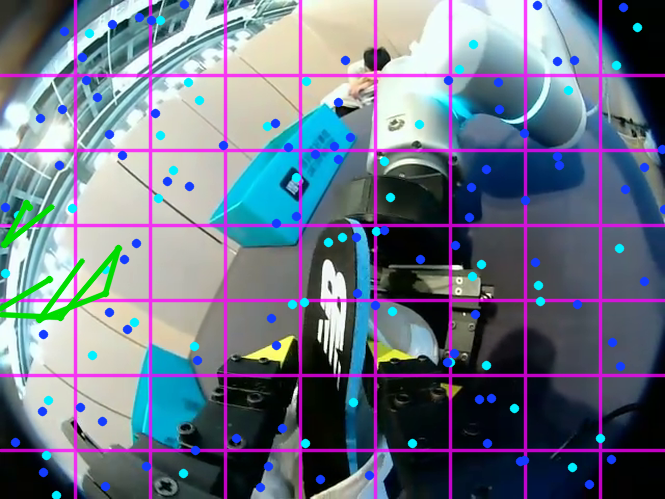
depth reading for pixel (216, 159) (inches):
62.6
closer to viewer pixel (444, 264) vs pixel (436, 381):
pixel (436, 381)
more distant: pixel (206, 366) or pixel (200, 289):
pixel (200, 289)
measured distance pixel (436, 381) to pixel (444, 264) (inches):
3.6
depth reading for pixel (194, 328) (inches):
59.5
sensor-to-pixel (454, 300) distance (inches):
4.8
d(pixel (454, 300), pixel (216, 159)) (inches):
79.0
